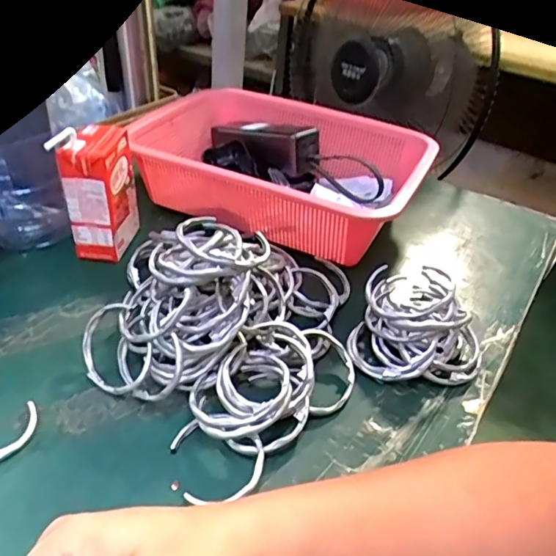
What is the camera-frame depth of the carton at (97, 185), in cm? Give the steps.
Opposite edges: (87, 126), (111, 262)
True span parallel to the image plane ~ 12.8 cm
Span in pixels = sqrt((111 - 87)**2 + (262 - 126)**2) = 138 px
Focal length ~ 530 px
Distance from the camera = focal length * true span / span in pixels = 530 * 12.8 / 138 = 49.2 cm
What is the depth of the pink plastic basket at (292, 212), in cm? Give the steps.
Opposite edges: (126, 129), (408, 204)
True span parallel to the image plane ~ 32.3 cm
Span in pixels = sqrt((408 - 126)**2 + (204 - 129)**2) = 292 px
Distance from the camera = focal length * true span / span in pixels = 530 * 32.3 / 292 = 58.6 cm
